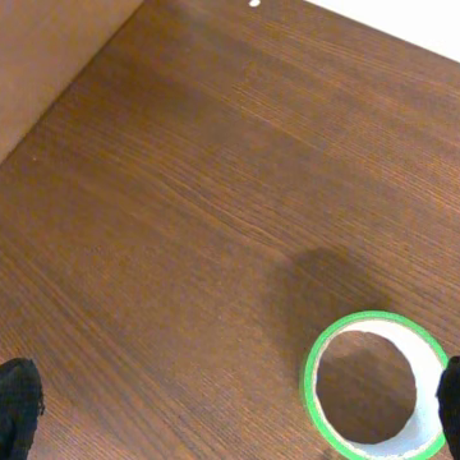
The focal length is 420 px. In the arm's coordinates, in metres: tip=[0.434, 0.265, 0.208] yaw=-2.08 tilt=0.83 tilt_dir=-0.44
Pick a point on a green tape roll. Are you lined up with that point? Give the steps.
Green tape roll: at (418, 441)
Going straight down, the gripper lands at: (262, 387)
Gap right in the image ≈ 0.094 m
Gap up in the image ≈ -0.030 m
Image right, in the arm's axes = (cos(yaw), sin(yaw)) = (cos(-2.08), sin(-2.08)) = (-0.487, -0.873)
Image up, in the arm's axes = (-sin(yaw), cos(yaw)) = (0.873, -0.487)
Move = gap right × image right + gap up × image up = 0.094 × (-0.487, -0.873) + (-0.030) × (0.873, -0.487) = (-0.072, -0.067) m
New position = tip + move = (0.434, 0.265) + (-0.072, -0.067) = (0.362, 0.198) m
Length of the move = √((-0.072)² + (-0.067)²) = 0.098 m
Lined up (within 0.02 m)? 0.098 ≥ 0.02, so no
